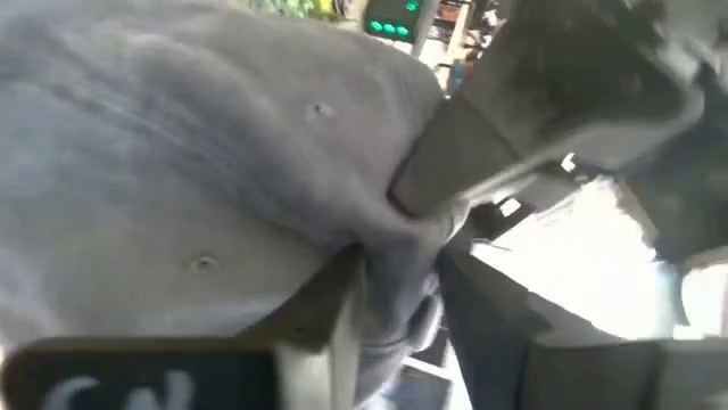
Q: I'd like the distance from the camera to the hat seen at 400,284. (Unit: millimeters) A rough figure will do. Write numbers in words.
A: One hundred eleven millimetres.
Q: Is the surface at 354,245 in excess of 200 millimetres from the lens?
A: Nope.
Q: How far does the surface at 354,245 sit from the hat seen at 400,284 (millimeters)? A rough figure will do. Write numbers in words.
A: Twenty millimetres.
Q: depth of the surface at 228,312
(Unit: millimeters) A rough figure will do. Write numbers in words.
A: One hundred two millimetres.
Q: distance from camera to the surface at 255,114 (millimeters)? A rough figure will do. Write numbers in words.
A: One hundred six millimetres.
Q: i need the depth for the surface at 253,187
(Unit: millimeters) A rough figure will do. Write numbers in words.
A: One hundred eight millimetres.
Q: Estimate the distance that separates the surface at 80,88 and the surface at 228,312. (Unit: millimeters) A rough figure will do. Write numbers in words.
A: Eighty millimetres.
